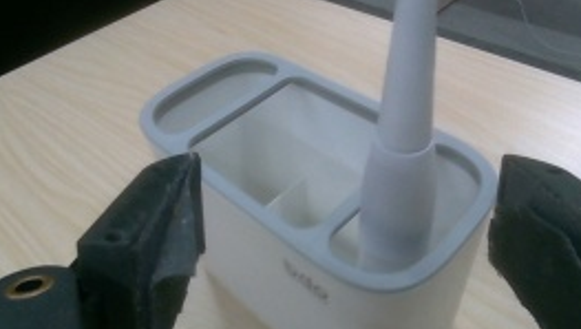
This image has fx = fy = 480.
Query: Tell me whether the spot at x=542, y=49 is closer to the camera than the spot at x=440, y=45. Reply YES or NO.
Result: NO
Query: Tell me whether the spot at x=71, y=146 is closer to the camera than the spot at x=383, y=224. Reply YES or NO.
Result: NO
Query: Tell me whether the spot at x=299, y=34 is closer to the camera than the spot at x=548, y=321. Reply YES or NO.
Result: NO
